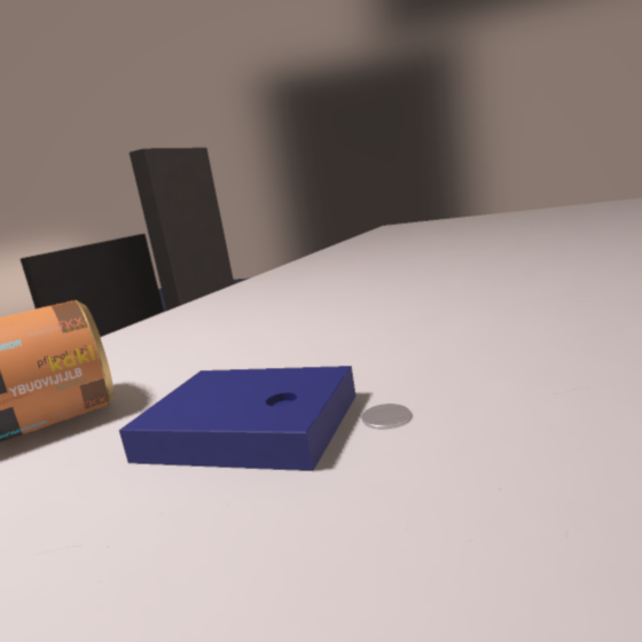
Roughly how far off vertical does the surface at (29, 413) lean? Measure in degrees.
28

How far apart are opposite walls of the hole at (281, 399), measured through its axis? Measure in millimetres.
17

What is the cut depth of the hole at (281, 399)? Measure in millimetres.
5

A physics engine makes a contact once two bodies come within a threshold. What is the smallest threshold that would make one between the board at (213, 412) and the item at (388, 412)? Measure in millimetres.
11

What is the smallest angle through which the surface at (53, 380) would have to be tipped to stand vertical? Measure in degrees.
1

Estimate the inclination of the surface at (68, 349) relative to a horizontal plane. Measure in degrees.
67

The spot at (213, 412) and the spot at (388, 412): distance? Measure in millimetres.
91

